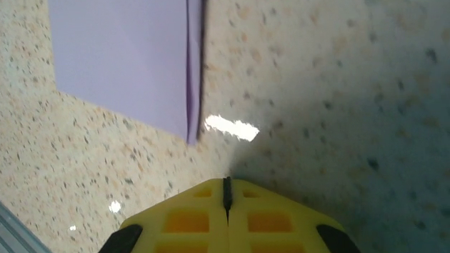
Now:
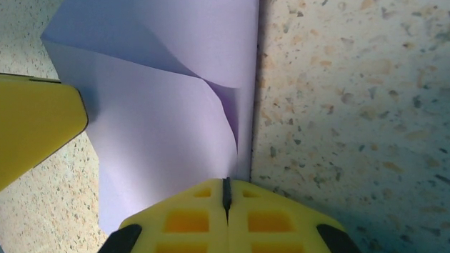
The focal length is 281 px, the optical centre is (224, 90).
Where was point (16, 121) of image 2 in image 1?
out of view
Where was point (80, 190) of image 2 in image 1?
[36, 46]
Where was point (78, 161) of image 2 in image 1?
[31, 10]
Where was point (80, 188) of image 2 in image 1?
[36, 43]
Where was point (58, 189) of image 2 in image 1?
[11, 59]
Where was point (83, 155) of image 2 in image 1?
[35, 0]
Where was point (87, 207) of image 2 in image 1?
[46, 62]
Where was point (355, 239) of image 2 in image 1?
on the gripper
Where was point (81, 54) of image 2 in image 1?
out of view
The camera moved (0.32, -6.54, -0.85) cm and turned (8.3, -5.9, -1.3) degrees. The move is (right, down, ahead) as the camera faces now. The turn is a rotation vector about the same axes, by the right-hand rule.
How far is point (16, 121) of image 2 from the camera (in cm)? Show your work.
Same point in image 1: out of view, so can't triangulate
Depth by eye ≈ 7.2 cm
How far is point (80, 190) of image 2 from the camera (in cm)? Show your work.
Same point in image 1: (36, 46)
Lens distortion: small
Without the rotation = (36, 46) rotated by (-8.3, 5.9, 1.3) degrees = (78, 85)
Parallax in y = 85 - 190 = -105 px
Pixels from centre = 85 - 90 = -5 px
Depth = (focal length * move down - pixels from centre * move ahead) / parallax = (281 * (-6.54) - (-5) * (-0.85)) / (-105) = (-1837.74 - 4.25) / (-105) = -1841.99 / (-105) = 17.5 cm
